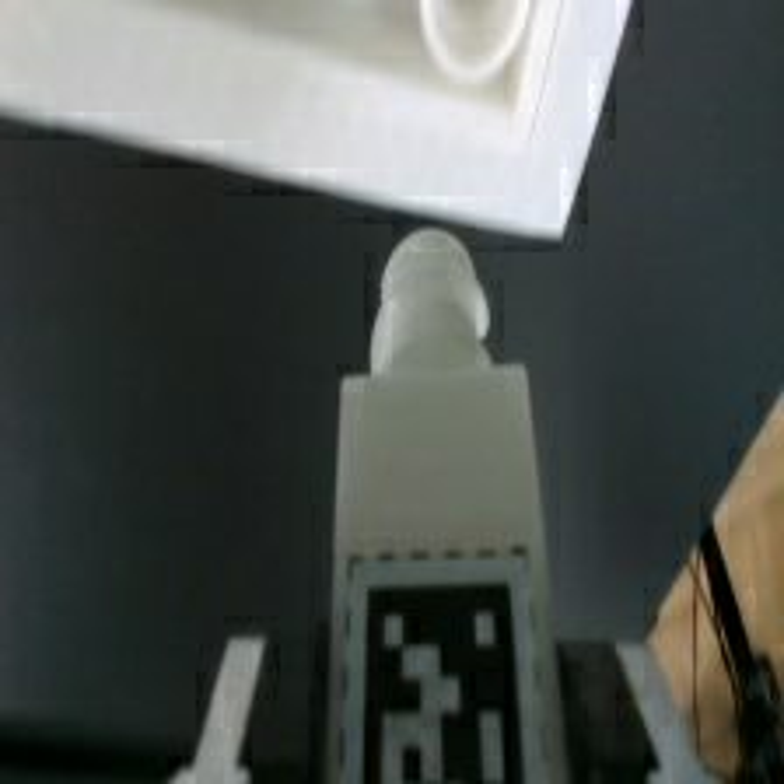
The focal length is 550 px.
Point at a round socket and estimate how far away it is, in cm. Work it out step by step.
Position in the image: (477, 33)
Opposite edges: (428, 43), (516, 43)
Apparent size = 516 − 428 = 88 px
Real size ≈ 2.8 cm
Depth = focal length × real size ÷ apparent size = 550 × 2.8 ÷ 88 = 17.5 cm
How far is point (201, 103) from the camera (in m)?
0.173
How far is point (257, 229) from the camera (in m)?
0.228
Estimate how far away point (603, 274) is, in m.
0.245
